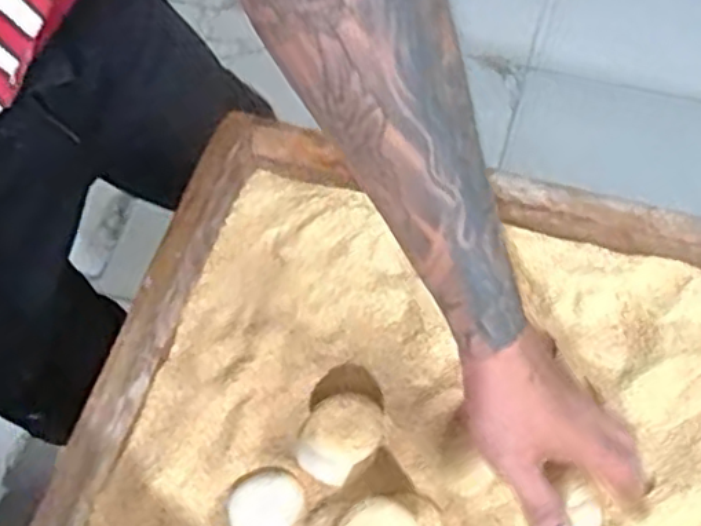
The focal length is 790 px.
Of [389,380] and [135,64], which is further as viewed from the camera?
[135,64]

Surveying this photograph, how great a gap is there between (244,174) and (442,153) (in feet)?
0.999

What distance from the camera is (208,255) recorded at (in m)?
0.636

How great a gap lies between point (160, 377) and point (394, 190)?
28.4cm

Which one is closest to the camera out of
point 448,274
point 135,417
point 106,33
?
point 448,274

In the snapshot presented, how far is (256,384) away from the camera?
0.591 m

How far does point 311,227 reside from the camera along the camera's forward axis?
2.154 ft

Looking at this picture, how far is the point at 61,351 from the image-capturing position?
0.730 m

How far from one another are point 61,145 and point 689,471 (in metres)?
0.511

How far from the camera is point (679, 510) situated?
0.507m

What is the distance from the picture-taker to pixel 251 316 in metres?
0.612

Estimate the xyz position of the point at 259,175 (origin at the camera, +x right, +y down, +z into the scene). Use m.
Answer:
(-0.073, -0.071, 0.682)

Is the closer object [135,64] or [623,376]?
[623,376]

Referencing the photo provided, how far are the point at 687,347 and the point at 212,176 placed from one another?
15.15 inches

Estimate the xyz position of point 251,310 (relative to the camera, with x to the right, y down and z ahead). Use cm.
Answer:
(-7.3, 3.7, 61.4)

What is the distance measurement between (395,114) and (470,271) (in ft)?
0.306

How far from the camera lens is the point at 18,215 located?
62.2cm

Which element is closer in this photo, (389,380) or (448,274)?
(448,274)

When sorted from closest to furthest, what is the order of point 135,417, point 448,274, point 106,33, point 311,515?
1. point 448,274
2. point 311,515
3. point 135,417
4. point 106,33

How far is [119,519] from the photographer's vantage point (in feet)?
1.838

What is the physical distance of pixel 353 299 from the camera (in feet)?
2.048

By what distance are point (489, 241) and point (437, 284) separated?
39 millimetres

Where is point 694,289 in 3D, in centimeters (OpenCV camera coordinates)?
(26.5, 2.0, 58.1)
